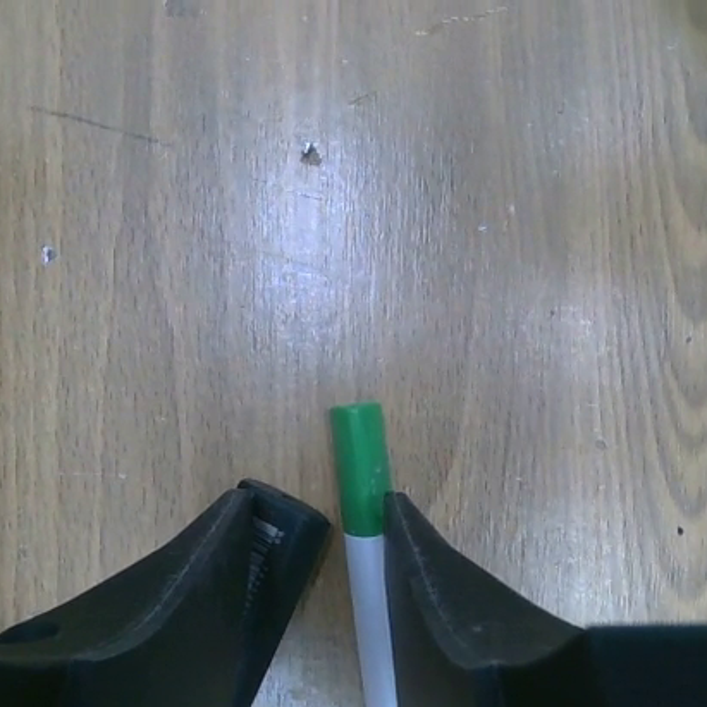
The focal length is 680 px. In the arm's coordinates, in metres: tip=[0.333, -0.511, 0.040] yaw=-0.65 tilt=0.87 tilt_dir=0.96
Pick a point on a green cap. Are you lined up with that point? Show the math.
Green cap: pixel (362, 460)
Spot straight below the gripper: (319, 500)
Error right in the image ≈ 0.011 m
Error up in the image ≈ 0.009 m
Image right, in the arm's axes = (cos(yaw), sin(yaw)) = (cos(-0.65), sin(-0.65)) = (0.796, -0.605)
Image up, in the arm's axes = (-sin(yaw), cos(yaw)) = (0.605, 0.796)
Move = error right × image right + error up × image up = 0.011 × (0.796, -0.605) + 0.009 × (0.605, 0.796) = (0.014, 0.001) m
Target = tip + move = (0.333, -0.511) + (0.014, 0.001) = (0.347, -0.510) m
Length of the move = √(0.014² + 0.001²) = 0.014 m
Lined up (within 0.02 m)? 0.014 < 0.02, so yes
